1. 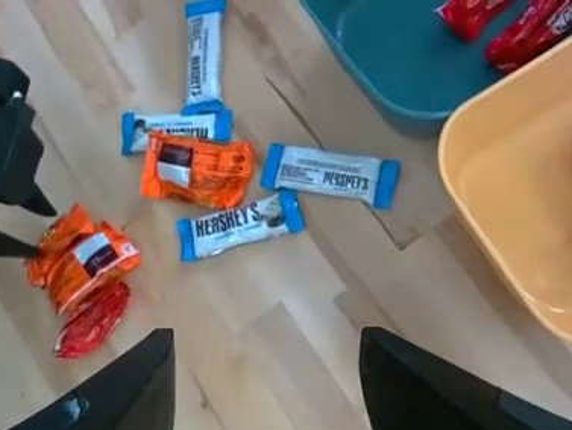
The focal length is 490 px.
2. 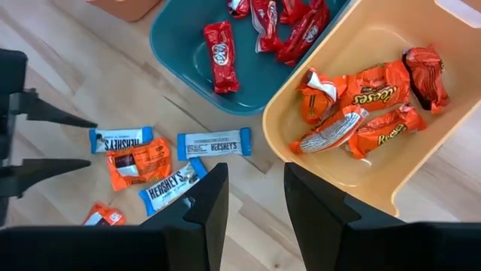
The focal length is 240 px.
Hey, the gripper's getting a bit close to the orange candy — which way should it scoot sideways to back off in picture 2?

Left

